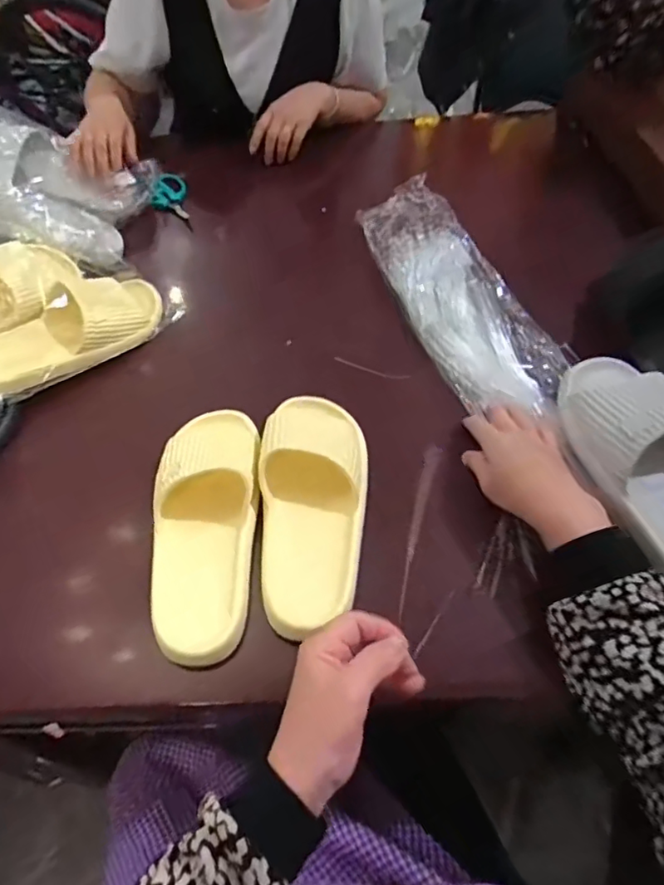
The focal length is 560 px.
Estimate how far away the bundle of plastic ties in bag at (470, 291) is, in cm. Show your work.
Edges: (375, 206), (552, 422)
Physical span ≈ 35.0 cm
Span in pixels = sqrt((552 - 375)^2 + (422 - 206)^2) = 279 px
Depth = focal length * physical span / span in pixels = 560 * 35.0 / 279 = 70.3 cm
